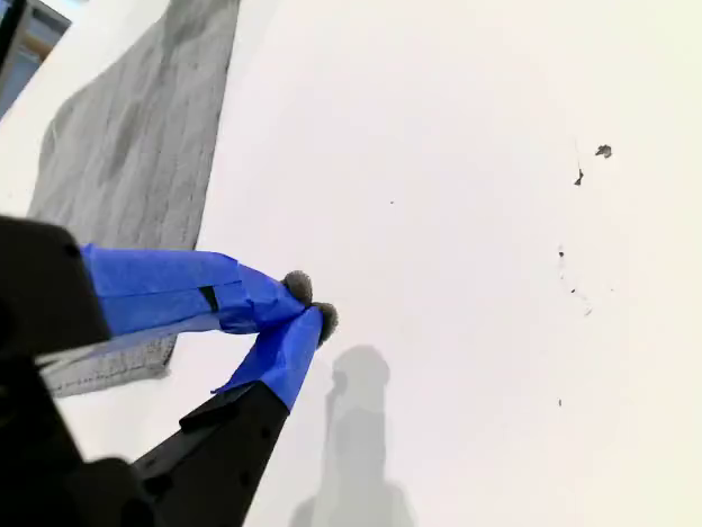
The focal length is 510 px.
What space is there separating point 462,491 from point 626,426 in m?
0.042

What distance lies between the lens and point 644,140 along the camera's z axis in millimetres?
126

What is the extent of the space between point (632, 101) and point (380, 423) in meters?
0.112

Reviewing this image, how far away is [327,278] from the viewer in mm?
187

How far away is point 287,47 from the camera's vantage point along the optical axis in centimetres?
26.6

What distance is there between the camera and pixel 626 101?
0.436ft

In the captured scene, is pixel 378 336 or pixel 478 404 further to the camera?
pixel 378 336

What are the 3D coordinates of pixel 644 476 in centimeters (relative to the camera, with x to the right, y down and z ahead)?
(6.0, 4.3, 10.4)

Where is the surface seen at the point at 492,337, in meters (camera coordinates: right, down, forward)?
(0.038, 0.020, 0.136)

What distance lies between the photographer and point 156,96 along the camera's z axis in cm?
37.0

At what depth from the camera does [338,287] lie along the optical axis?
182mm

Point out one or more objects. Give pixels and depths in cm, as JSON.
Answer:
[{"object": "towel", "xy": [136, 149], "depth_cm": 36.2}]

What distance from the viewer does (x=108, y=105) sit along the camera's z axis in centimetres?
44.4

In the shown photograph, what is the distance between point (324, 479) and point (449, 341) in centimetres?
5.9

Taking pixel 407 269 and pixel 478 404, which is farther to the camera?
pixel 407 269

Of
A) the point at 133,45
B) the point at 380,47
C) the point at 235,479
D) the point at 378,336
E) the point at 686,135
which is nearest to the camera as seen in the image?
the point at 235,479

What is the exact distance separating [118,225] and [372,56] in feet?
0.687

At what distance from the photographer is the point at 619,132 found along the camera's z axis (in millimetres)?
131
